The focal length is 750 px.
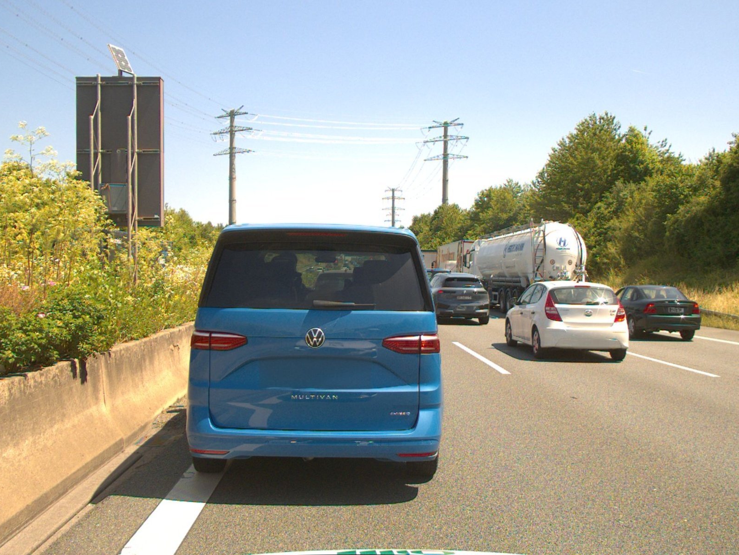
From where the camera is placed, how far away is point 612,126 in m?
66.6

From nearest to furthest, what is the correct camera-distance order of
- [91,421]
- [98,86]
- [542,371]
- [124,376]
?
1. [91,421]
2. [124,376]
3. [98,86]
4. [542,371]

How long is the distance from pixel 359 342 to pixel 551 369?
8.55 meters

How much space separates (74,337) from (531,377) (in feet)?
24.8

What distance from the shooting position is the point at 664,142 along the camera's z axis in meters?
67.7

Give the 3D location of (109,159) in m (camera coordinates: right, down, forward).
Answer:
(-3.80, -1.63, 10.81)

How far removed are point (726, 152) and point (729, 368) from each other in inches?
1429

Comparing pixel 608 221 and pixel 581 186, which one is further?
pixel 581 186

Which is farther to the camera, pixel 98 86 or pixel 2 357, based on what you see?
pixel 98 86

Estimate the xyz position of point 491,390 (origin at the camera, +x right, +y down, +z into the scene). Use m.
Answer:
(1.67, 1.47, 10.25)

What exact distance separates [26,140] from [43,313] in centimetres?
142

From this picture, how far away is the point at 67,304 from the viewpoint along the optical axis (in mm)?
6044

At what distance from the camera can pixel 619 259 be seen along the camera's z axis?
5370 centimetres

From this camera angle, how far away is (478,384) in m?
10.9

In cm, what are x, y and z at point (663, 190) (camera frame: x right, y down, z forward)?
(1912, -538, 4889)

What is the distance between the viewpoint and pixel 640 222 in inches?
2133

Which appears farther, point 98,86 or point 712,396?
point 98,86

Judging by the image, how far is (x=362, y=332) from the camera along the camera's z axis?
4972 mm

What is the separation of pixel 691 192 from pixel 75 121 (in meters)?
43.9

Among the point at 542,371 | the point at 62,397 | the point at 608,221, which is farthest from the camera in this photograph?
the point at 608,221

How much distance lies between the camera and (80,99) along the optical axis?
35.4ft

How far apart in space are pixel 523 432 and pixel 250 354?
355cm

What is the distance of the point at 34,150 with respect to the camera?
607 centimetres
